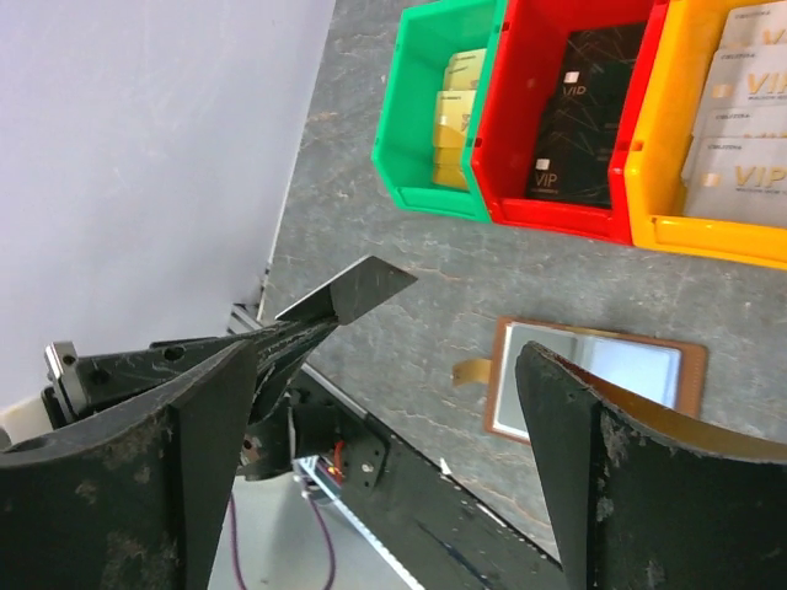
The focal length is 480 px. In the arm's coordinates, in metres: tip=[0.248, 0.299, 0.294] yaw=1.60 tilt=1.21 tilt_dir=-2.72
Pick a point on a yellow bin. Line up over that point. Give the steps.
Yellow bin: at (695, 21)
Going straight down, the gripper lands at: (663, 361)
Error right in the image ≈ 0.054 m
Error up in the image ≈ 0.203 m
Image right, in the arm's axes = (cos(yaw), sin(yaw)) = (cos(1.60), sin(1.60)) = (-0.029, 1.000)
Image up, in the arm's axes = (-sin(yaw), cos(yaw)) = (-1.000, -0.029)
Move = error right * image right + error up * image up = 0.054 * (-0.029, 1.000) + 0.203 * (-1.000, -0.029) = (-0.205, 0.048) m
New position = tip + move = (0.248, 0.299) + (-0.205, 0.048) = (0.043, 0.347) m
Length of the move = sqrt((-0.205)^2 + 0.048^2) = 0.211 m
Already lined up (within 0.02 m)? 0.211 >= 0.02, so no
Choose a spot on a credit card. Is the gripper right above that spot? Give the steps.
Credit card: at (739, 183)
Going straight down, the gripper lands at: (663, 361)
Error right in the image ≈ 0.058 m
Error up in the image ≈ 0.111 m
Image right, in the arm's axes = (cos(yaw), sin(yaw)) = (cos(1.60), sin(1.60)) = (-0.029, 1.000)
Image up, in the arm's axes = (-sin(yaw), cos(yaw)) = (-1.000, -0.029)
Move = error right * image right + error up * image up = 0.058 * (-0.029, 1.000) + 0.111 * (-1.000, -0.029) = (-0.113, 0.055) m
New position = tip + move = (0.248, 0.299) + (-0.113, 0.055) = (0.135, 0.354) m
Length of the move = sqrt((-0.113)^2 + 0.055^2) = 0.126 m
Lined up (within 0.02 m)? 0.126 >= 0.02, so no
